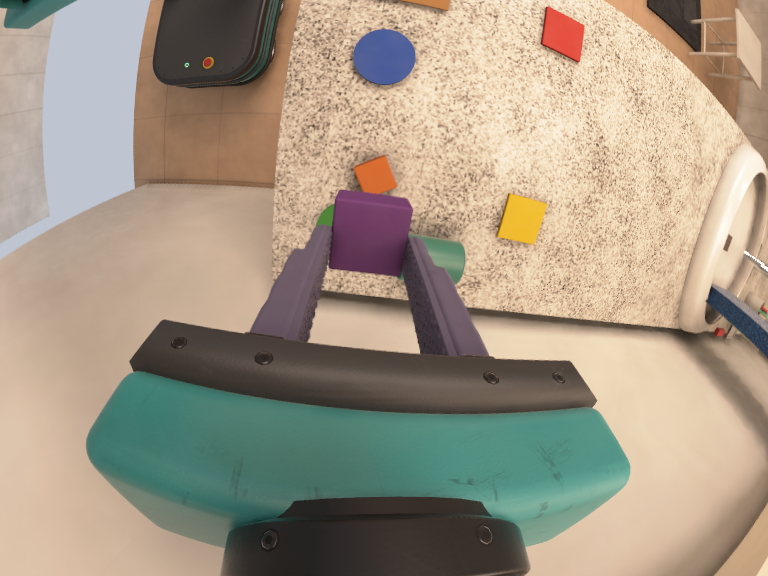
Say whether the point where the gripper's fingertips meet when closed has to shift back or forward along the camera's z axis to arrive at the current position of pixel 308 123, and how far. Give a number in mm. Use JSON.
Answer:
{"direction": "forward", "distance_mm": 204}

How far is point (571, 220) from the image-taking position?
50.3cm

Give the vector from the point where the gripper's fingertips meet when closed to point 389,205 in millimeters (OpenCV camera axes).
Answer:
(14, -24, -17)

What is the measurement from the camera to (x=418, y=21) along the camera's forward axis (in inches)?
13.28

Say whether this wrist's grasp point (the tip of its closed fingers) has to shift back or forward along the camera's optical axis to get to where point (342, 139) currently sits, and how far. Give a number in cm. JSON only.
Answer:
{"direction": "forward", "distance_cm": 22.0}

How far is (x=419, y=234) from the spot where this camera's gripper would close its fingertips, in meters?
0.32

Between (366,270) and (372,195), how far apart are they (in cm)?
5.1

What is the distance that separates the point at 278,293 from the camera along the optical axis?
11.6cm

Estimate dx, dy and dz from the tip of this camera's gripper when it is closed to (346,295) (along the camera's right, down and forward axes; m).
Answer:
(-0.063, 0.042, 0.401)

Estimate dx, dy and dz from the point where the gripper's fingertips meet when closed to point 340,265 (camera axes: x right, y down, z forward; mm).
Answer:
(-18, 12, 1)

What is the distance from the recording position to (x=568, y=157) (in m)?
0.45

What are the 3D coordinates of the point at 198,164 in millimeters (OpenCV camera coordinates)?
(-892, -594, 1226)

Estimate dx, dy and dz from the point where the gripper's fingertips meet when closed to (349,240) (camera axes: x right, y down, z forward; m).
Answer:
(-0.011, -0.004, -0.008)

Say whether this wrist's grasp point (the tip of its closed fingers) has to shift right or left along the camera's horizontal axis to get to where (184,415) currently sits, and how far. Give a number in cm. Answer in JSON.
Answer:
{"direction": "left", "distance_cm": 2.9}

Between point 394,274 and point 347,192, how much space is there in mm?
65

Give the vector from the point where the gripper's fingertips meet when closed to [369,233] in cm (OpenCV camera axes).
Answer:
(0.2, -0.8, -0.9)

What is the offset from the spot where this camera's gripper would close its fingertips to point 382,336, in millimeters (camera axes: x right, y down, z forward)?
(8, 108, 306)

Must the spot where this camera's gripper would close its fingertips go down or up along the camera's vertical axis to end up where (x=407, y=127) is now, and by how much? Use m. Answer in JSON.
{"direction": "up", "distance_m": 0.213}

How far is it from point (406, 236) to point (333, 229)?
0.155 feet

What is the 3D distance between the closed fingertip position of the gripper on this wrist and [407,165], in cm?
29.7
